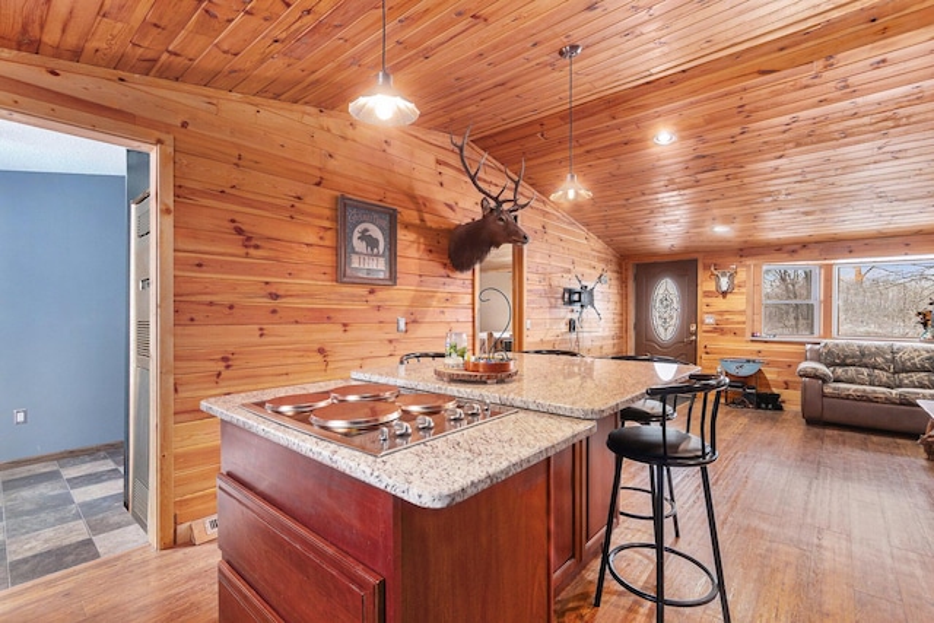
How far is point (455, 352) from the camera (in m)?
2.041
